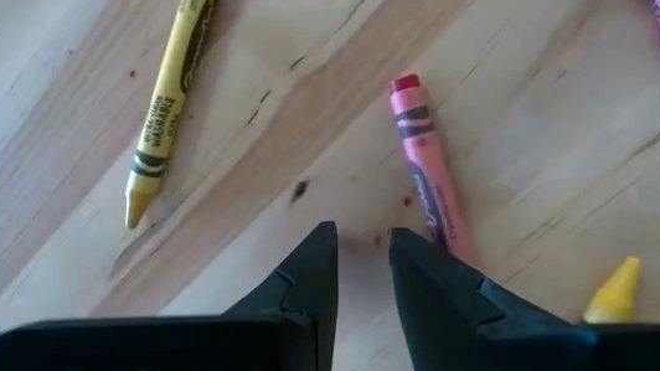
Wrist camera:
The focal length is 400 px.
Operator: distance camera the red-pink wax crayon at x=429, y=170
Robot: The distance between the lens and the red-pink wax crayon at x=429, y=170 is 4.1 inches.
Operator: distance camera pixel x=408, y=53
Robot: The distance between the lens and pixel x=408, y=53 is 4.0 inches.
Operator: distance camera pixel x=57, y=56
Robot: The distance between the lens and pixel x=57, y=56 is 4.9 inches.
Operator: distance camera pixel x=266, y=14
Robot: The distance between the lens and pixel x=266, y=14 is 4.3 inches.
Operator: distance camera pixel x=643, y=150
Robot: The distance between the lens and pixel x=643, y=150 is 3.7 inches.
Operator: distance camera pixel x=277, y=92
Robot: The distance between the lens and pixel x=277, y=92 is 4.4 inches.
